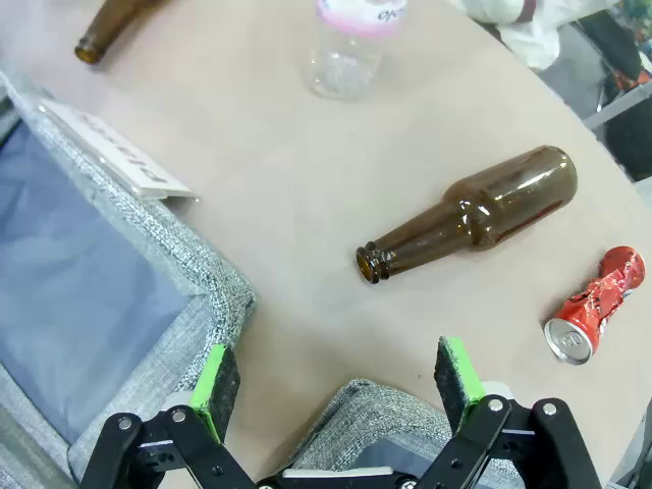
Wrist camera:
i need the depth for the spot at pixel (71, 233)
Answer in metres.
0.228
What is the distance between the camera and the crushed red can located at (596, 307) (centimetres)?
25.2
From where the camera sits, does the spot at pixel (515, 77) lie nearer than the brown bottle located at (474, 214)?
no
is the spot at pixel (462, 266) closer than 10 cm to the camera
no
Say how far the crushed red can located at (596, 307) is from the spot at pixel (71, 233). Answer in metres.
0.423
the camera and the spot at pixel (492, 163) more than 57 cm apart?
no
